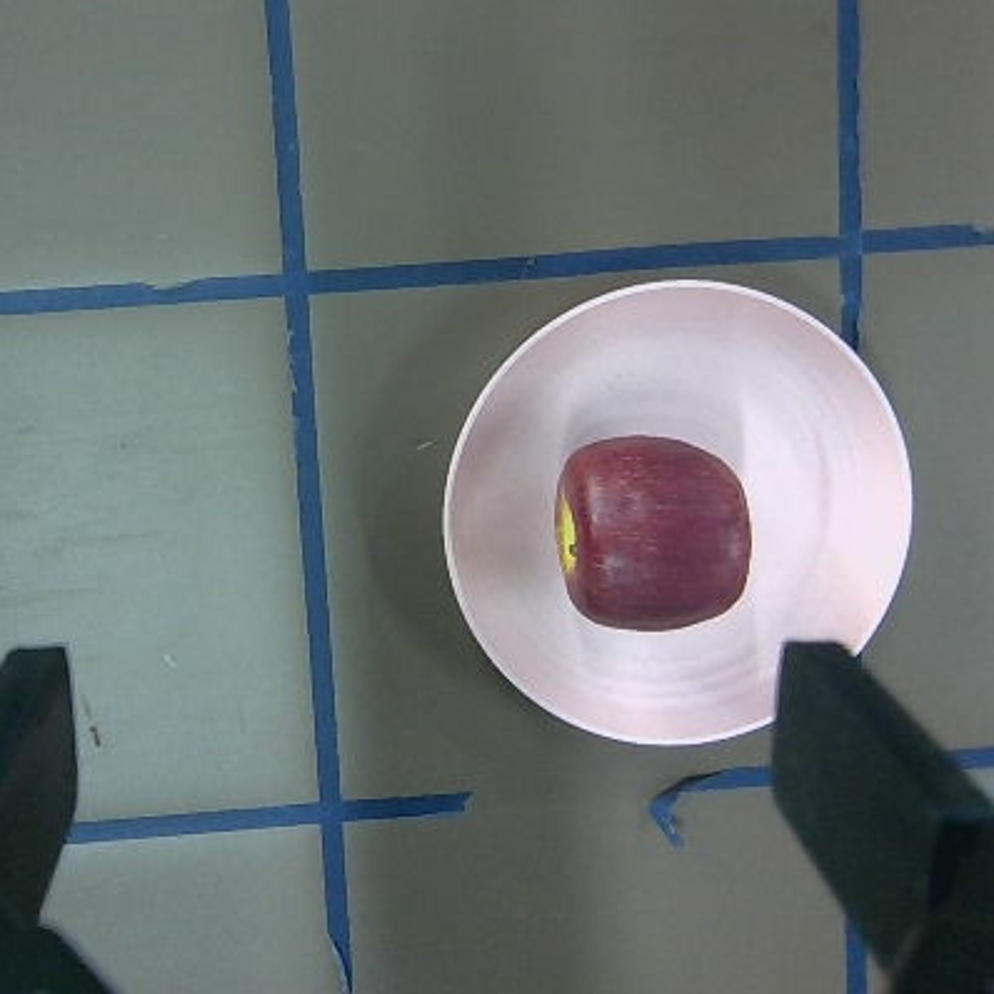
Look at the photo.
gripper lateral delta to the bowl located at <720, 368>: 0.143 meters right.
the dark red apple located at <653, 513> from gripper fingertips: 0.293 meters.
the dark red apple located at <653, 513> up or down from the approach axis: Down.
